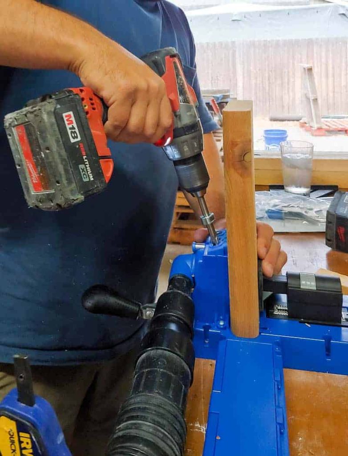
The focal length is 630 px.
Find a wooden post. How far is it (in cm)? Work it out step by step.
Location: (240, 217)
Edge pixels: (235, 100), (244, 335)
Apparent size = √((244 - 235)² + (335 - 100)²) = 235 px
Real size ≈ 29.2 cm
Distance = focal length × real size / apparent size = 630 × 29.2 / 235 = 78.3 cm
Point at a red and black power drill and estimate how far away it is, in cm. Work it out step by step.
Location: (82, 142)
Edge pixels: (13, 153), (200, 129)
Apparent size = √((200 - 13)² + (153 - 129)²) = 189 px
Real size ≈ 21.8 cm
Distance = focal length × real size / apparent size = 630 × 21.8 / 189 = 72.7 cm
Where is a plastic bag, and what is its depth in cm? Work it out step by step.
Location: (290, 207)
Edge pixels: (256, 203), (326, 211)
Apparent size = √((326 - 256)² + (211 - 203)²) = 70 px
Real size ≈ 15.3 cm
Distance = focal length × real size / apparent size = 630 × 15.3 / 70 = 137.7 cm
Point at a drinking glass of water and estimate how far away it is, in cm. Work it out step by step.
Location: (297, 166)
Edge pixels: (295, 140), (298, 194)
Apparent size = √((298 - 295)² + (194 - 140)²) = 54 px
Real size ≈ 12.3 cm
Distance = focal length × real size / apparent size = 630 × 12.3 / 54 = 143.5 cm
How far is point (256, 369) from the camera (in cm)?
77.7
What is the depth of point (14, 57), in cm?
72.8
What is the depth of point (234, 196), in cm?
78.2
